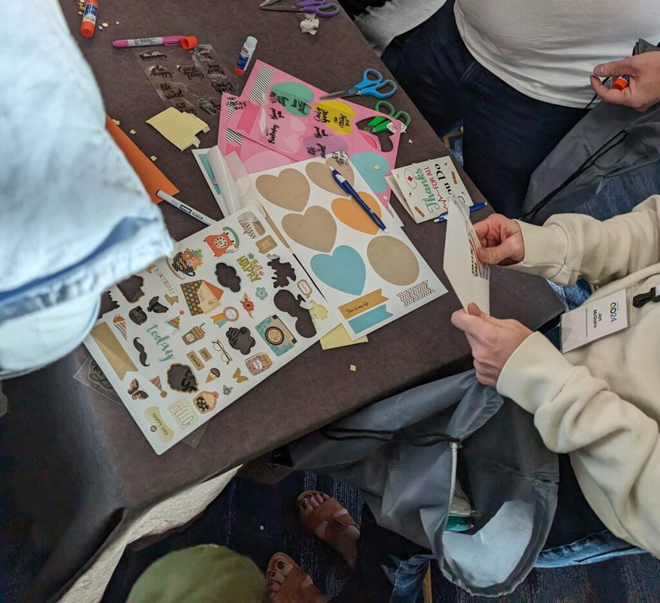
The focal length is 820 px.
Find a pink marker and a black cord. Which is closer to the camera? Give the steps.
Pink marker: pixel (159, 42), depth ≈ 127.7 cm
Black cord: pixel (384, 436), depth ≈ 110.5 cm
Comparison: 110.5 < 127.7
Closer to the camera: black cord
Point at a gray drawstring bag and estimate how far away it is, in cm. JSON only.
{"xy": [429, 469], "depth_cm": 107.2}
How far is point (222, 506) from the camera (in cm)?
158.6
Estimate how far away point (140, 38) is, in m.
1.269
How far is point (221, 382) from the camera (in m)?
1.039
